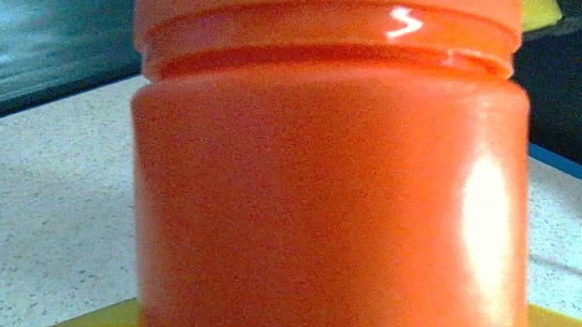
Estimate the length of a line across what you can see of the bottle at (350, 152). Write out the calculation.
True size ~ 5.0 cm
Edges: (135, 152), (526, 152)
Size in pixels = 526 - 135 = 391 px
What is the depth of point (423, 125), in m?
0.045
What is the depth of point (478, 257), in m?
0.048
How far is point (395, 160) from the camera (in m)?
0.045
